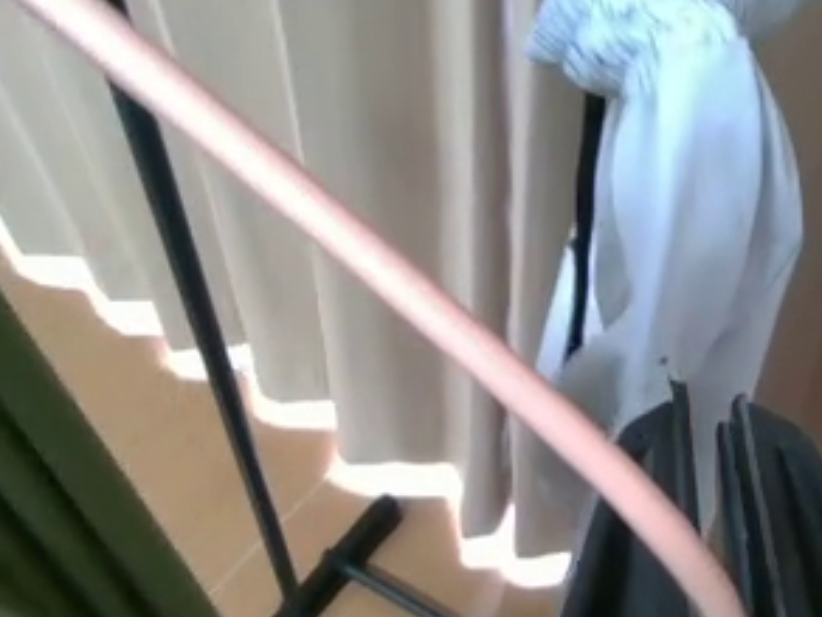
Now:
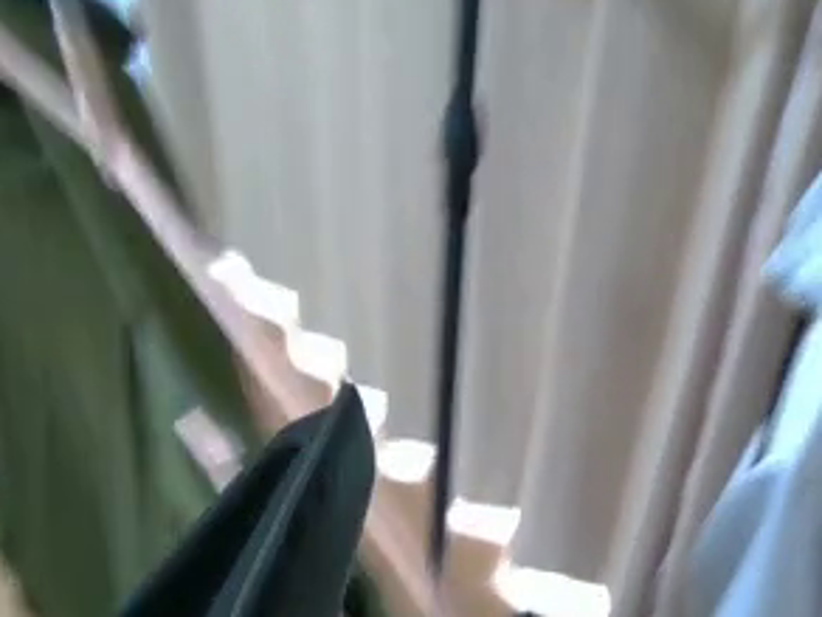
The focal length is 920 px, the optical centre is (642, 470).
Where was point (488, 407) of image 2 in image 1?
[260, 287]
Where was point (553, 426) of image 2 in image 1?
[341, 293]
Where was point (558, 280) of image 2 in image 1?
[292, 117]
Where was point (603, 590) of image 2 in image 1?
[450, 468]
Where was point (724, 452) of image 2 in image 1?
[541, 279]
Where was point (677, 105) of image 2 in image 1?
out of view
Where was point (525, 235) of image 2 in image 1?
[233, 68]
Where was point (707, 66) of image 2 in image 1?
out of view
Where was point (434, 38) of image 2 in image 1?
out of view
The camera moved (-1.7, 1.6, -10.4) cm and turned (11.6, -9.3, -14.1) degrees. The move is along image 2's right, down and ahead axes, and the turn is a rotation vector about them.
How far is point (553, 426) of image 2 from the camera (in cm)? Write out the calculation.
Same point in image 1: (341, 293)
Lens distortion: small
Without the rotation = (341, 293) rotated by (-11.6, 9.3, 14.1) degrees = (530, 437)
Shift in x = 530 - 553 = -23 px
Pixels from centre = 530 - 642 = -112 px
Depth = (focal length * move right - pixels from centre * move ahead) / shift = (920 * (-1.7) - (-112) * (-10.4)) / (-23) = (-1564 - 1164.8) / (-23) = -2728.8 / (-23) = 118.6 cm
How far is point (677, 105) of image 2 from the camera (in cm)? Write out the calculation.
Same point in image 1: out of view, so can't triangulate
Estimated depth ≈ 77.6 cm
